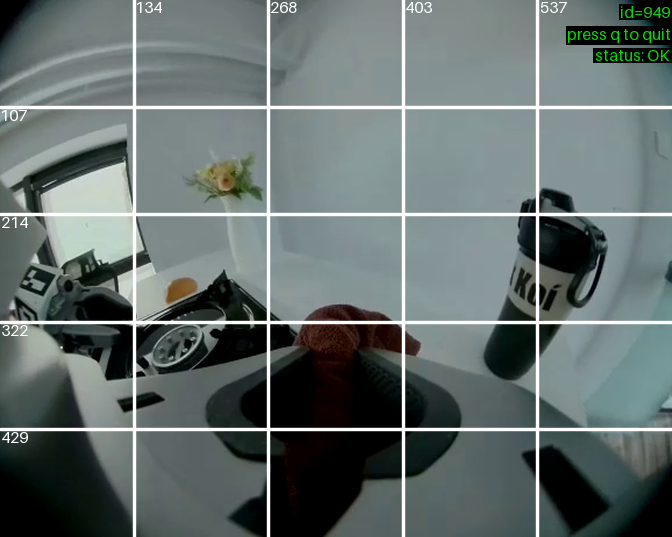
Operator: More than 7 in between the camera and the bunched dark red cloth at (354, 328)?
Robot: No
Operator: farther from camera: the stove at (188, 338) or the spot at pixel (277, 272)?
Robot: The spot at pixel (277, 272)
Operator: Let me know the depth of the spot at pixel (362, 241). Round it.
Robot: 39 in
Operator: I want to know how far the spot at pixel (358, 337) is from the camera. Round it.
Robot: 4 in
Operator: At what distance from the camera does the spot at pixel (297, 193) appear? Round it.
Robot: 49 in
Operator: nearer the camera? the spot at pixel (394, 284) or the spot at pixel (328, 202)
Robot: The spot at pixel (394, 284)
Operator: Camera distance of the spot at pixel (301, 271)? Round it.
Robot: 20 in
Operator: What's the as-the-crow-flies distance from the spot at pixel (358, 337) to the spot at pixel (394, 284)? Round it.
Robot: 13 in
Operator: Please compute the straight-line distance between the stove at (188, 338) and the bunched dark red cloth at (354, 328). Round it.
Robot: 8 in
